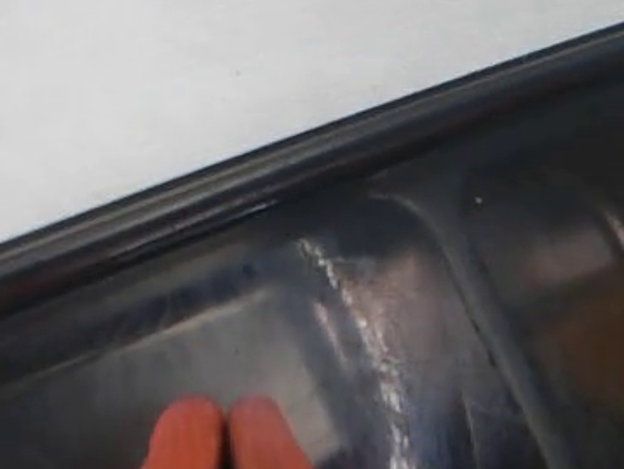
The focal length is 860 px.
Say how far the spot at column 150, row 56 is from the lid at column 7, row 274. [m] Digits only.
0.060
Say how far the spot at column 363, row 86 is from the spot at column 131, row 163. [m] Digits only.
0.059
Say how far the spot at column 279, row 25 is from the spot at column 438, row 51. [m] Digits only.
0.041
